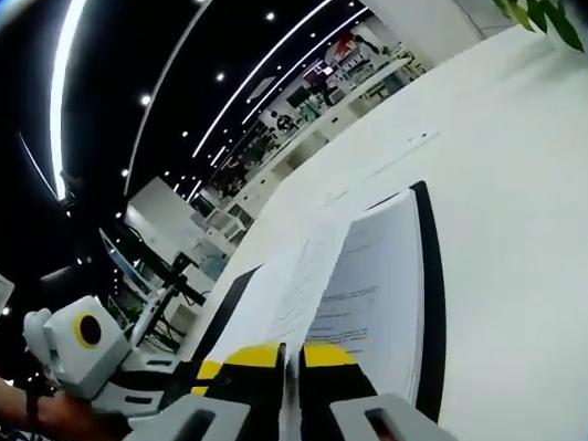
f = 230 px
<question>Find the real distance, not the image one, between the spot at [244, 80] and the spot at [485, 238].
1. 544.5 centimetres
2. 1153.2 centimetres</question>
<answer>1</answer>
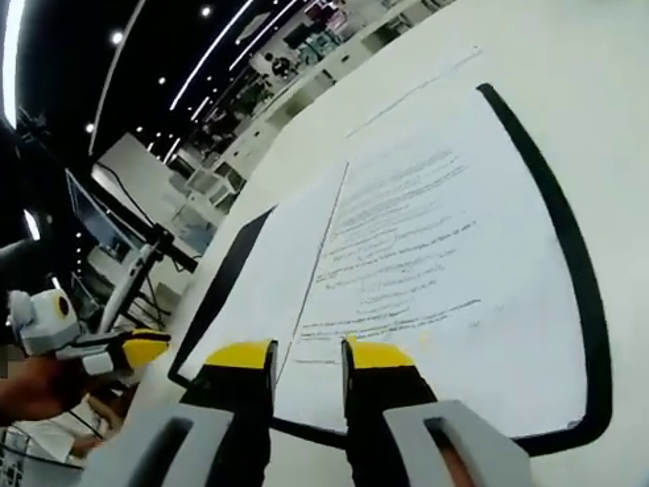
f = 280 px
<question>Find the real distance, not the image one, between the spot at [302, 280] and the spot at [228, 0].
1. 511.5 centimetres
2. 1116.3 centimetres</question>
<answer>1</answer>
